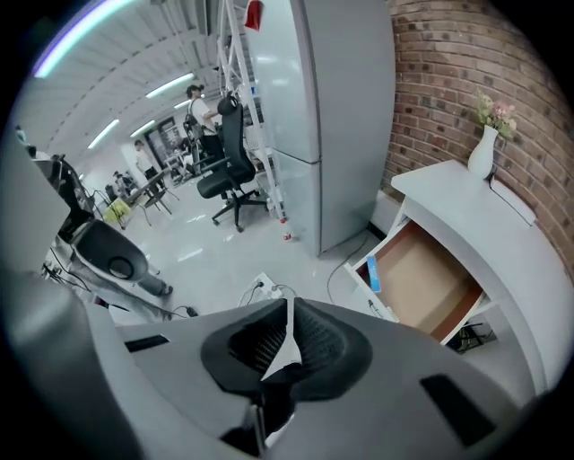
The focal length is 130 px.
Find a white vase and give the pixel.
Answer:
(482, 152)

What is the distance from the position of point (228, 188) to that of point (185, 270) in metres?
0.937

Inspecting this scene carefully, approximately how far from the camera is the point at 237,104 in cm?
95.5

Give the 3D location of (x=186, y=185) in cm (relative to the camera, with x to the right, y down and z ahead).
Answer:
(-256.7, -106.8, 295.2)

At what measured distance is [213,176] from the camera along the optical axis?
49.91 inches

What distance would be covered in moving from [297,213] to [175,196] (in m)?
3.079

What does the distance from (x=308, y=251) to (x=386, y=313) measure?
0.896 meters

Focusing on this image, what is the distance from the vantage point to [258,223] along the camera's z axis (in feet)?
4.869

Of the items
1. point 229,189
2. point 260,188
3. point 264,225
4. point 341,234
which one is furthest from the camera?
point 260,188

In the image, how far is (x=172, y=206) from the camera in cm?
225.7

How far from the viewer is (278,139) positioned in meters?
0.720

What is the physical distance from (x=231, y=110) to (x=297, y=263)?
60.38 inches

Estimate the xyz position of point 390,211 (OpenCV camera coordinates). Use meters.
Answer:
(0.809, -0.119, 0.898)

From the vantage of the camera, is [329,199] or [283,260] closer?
[329,199]

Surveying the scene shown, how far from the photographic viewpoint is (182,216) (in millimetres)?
1909

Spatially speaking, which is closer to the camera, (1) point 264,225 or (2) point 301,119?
(2) point 301,119

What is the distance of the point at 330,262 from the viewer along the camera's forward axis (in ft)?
3.340

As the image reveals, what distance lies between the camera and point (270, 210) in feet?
4.671
